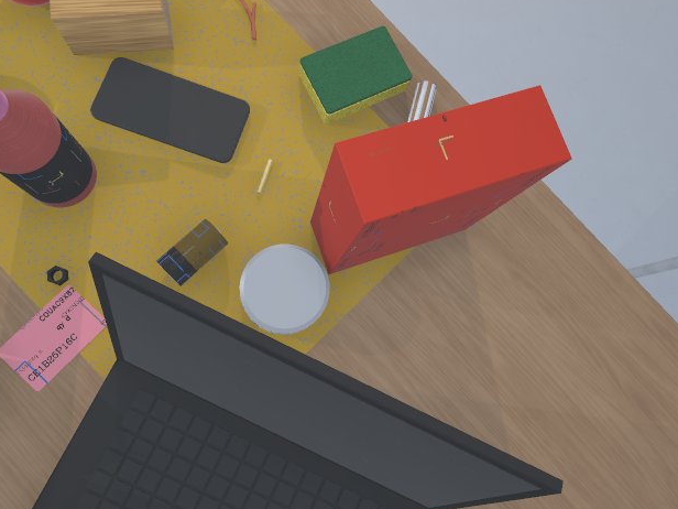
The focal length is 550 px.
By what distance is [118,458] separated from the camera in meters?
0.489

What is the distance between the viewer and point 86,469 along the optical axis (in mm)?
485

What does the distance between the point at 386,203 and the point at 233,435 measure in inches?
11.00

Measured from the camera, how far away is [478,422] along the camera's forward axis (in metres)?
0.550

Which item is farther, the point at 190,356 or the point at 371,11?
the point at 371,11

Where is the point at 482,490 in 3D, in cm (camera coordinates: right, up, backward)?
(10.5, -17.3, -40.3)

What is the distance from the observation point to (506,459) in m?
0.346

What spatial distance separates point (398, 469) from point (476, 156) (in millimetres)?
254

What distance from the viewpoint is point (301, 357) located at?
1.122 ft

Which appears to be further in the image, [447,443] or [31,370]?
[31,370]

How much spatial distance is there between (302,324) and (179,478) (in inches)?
6.85

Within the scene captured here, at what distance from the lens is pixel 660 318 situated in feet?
1.959

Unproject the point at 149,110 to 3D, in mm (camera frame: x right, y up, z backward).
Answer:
(-193, 146, -559)

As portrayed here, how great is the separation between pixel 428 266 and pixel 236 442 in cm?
25.7

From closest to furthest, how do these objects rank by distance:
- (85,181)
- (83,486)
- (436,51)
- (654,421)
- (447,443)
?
(447,443) → (83,486) → (85,181) → (654,421) → (436,51)

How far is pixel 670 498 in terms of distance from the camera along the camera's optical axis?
0.560 meters

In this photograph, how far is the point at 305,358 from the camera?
0.343 m

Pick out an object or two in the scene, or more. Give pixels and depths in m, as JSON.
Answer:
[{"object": "battery", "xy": [193, 251], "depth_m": 0.513}, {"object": "can", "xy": [284, 289], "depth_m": 0.515}, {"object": "sponge", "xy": [354, 74], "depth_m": 0.571}, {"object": "box", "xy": [433, 176], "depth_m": 0.365}]
